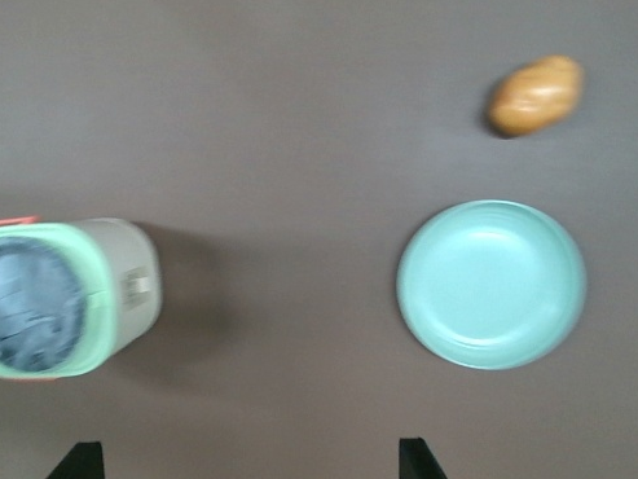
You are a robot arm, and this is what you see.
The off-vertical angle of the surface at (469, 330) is 89 degrees.
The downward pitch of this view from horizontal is 82 degrees.
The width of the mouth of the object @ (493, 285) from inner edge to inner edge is 18.8 centimeters.
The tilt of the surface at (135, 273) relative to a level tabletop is 85 degrees.
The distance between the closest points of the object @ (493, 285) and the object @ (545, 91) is 7.1 centimeters.
